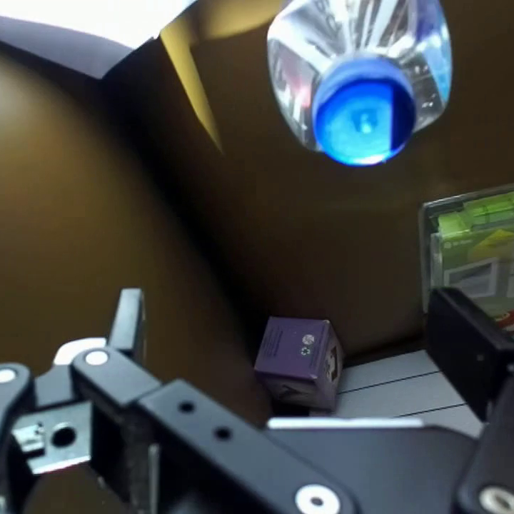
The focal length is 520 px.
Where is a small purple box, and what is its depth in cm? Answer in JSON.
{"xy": [299, 360], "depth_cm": 46.6}
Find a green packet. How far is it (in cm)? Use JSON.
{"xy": [505, 249], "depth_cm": 36.2}
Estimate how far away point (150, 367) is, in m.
0.330
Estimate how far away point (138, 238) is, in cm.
35.7
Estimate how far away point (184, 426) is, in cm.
8.7
